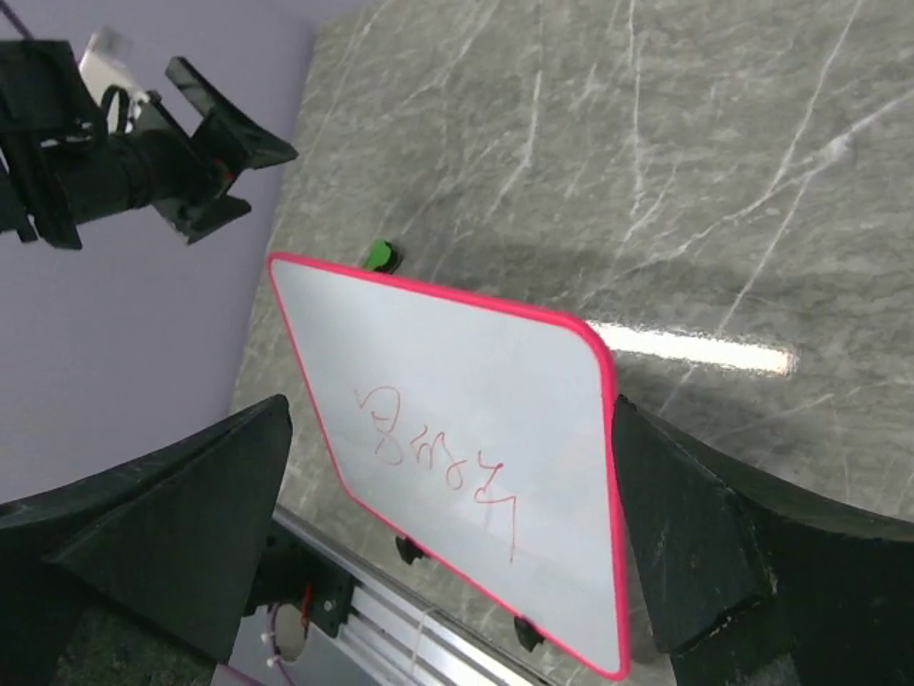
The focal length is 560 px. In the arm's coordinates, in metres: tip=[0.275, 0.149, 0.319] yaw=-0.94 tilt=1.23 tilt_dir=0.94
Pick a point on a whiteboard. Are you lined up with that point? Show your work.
Whiteboard: pixel (464, 403)
Where the gripper would land if it went straight down: (767, 449)
Error right in the picture ≈ -0.139 m
Error up in the picture ≈ 0.028 m
Picture right, in the arm's axes = (cos(yaw), sin(yaw)) = (cos(-0.94), sin(-0.94)) = (0.590, -0.808)
Picture up, in the arm's axes = (-sin(yaw), cos(yaw)) = (0.808, 0.590)
Move = error right × picture right + error up × picture up = -0.139 × (0.590, -0.808) + 0.028 × (0.808, 0.590) = (-0.059, 0.129) m
Goal = tip + move = (0.275, 0.149) + (-0.059, 0.129) = (0.216, 0.278) m
Length of the move = √((-0.059)² + 0.129²) = 0.142 m
Lined up (within 0.02 m)? 0.142 ≥ 0.02, so no
